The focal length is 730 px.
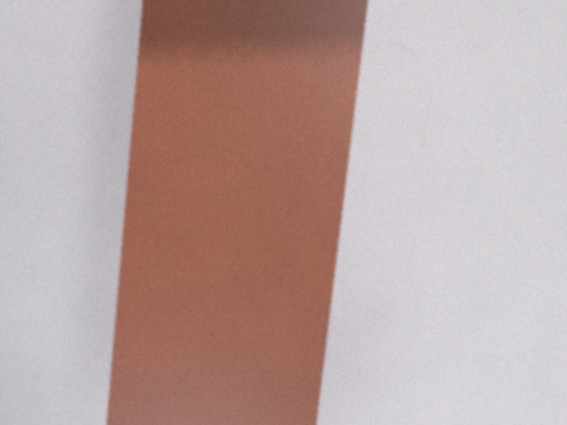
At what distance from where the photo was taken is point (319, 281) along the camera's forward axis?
0.563 ft

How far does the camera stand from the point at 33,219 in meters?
0.207

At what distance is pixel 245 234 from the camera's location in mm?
168

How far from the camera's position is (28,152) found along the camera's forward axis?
0.204 meters

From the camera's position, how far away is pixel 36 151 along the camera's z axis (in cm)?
20.4

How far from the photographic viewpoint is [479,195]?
8.50 inches

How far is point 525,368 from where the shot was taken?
227 millimetres

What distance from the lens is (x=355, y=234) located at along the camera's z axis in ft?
0.706
